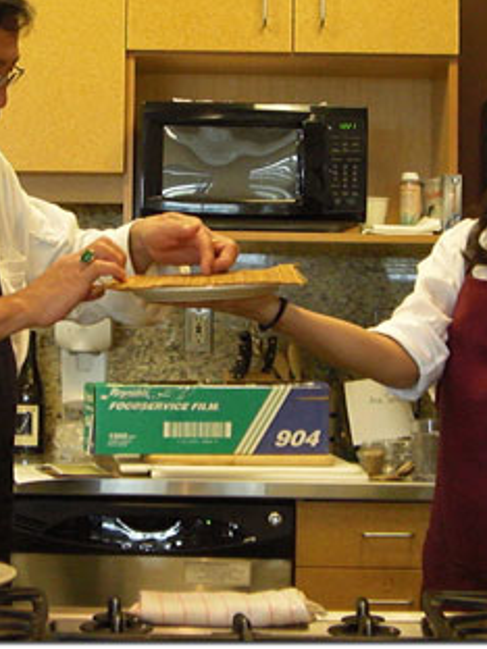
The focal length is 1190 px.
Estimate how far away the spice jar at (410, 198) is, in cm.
330.1
